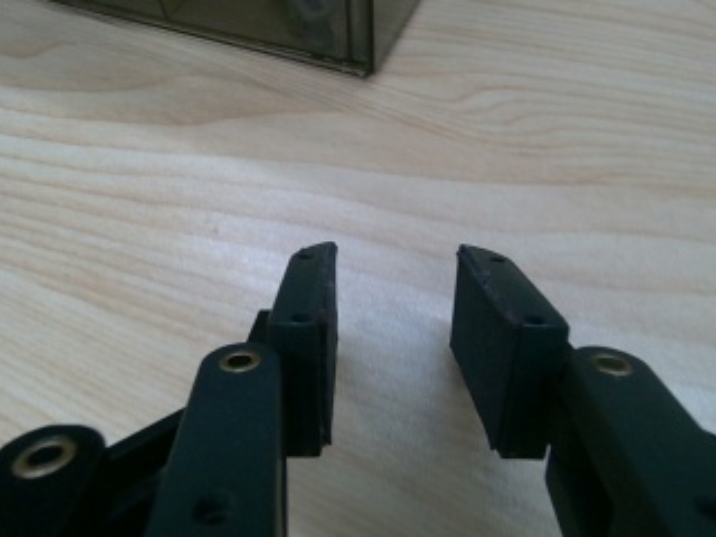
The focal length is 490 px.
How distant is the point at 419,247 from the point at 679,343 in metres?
0.06

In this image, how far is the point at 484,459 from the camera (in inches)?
4.00

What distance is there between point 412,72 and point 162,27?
9.6cm

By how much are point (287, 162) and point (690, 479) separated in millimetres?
122

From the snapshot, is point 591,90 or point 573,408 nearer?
point 573,408

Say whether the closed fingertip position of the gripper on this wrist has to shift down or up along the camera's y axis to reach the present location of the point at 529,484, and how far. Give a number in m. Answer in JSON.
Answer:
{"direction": "down", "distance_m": 0.038}

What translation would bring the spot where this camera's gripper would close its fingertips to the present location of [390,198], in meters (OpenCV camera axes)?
(0.000, -0.026, 0.023)

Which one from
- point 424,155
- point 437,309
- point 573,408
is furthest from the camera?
point 424,155

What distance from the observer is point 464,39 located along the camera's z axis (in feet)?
0.55

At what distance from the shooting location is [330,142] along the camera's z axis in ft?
0.48

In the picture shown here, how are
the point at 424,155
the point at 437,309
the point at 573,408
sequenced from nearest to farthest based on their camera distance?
the point at 573,408
the point at 437,309
the point at 424,155

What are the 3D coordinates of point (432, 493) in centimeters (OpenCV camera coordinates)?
(1.5, 4.6, 9.9)

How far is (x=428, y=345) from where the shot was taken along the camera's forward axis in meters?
0.11

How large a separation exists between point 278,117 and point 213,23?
50 mm

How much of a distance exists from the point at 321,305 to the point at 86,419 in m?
0.07

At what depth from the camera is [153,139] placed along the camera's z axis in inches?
5.94

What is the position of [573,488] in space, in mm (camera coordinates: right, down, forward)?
(29, 30, 65)

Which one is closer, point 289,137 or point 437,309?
point 437,309

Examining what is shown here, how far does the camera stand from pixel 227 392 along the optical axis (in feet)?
0.20

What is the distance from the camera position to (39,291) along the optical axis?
0.13 metres

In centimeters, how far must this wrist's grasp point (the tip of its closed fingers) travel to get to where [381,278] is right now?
1.2

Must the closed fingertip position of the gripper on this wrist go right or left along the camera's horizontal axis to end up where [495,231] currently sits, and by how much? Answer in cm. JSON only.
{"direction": "right", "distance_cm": 2.8}

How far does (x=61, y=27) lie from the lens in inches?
7.18

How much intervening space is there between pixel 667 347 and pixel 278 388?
0.10 m

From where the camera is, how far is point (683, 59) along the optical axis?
15.8cm

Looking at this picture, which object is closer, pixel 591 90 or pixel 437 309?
pixel 437 309

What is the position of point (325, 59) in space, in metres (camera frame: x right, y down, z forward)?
(-0.011, -0.070, 0.162)
